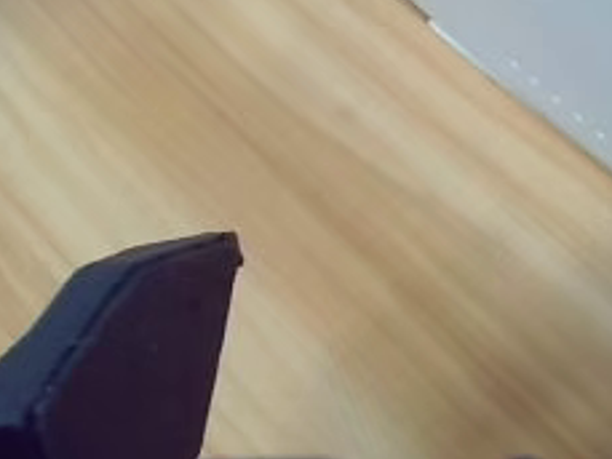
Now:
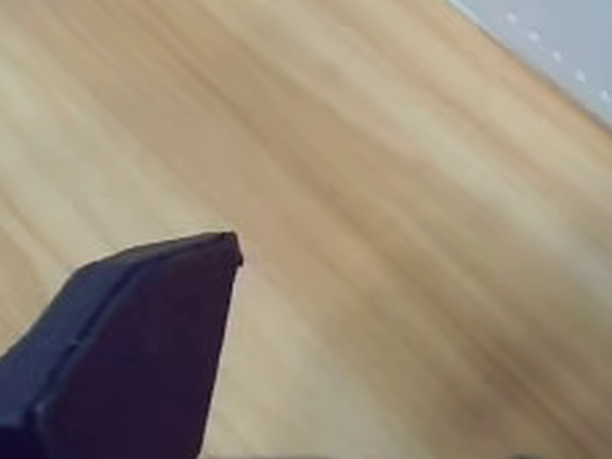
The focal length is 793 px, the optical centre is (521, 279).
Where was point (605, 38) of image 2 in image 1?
[600, 83]
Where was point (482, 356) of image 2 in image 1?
[486, 377]
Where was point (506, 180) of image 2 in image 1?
[508, 213]
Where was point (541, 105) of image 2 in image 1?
[541, 144]
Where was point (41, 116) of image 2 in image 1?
[75, 153]
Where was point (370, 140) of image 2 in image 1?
[381, 176]
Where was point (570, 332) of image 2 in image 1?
[568, 354]
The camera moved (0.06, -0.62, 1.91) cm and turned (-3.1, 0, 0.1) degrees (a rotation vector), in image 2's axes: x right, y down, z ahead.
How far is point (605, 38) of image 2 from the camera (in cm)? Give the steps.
Match in image 1: (600, 83)
Lens distortion: small
Corrected for the turn = (600, 83) rotated by (3.1, 0, -0.1) degrees = (601, 37)
Parallax in x = 601 - 605 = -4 px, too small to triangulate
Depth ≈ 25.6 cm
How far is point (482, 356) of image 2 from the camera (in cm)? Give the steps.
Match in image 1: (486, 377)
Lens distortion: small
Corrected for the turn = (486, 377) rotated by (3.1, 0, -0.1) degrees = (486, 334)
Parallax in y = 334 - 356 = -22 px
Pixels from centre = 334 - 279 = 55 px
Depth = (focal length × move down - pixels from centre × move ahead) / parallax = (793 × (-0.62) - 55 × 1.91) / (-22) = (-491.66 - 105.05) / (-22) = -596.71 / (-22) = 27.1 cm
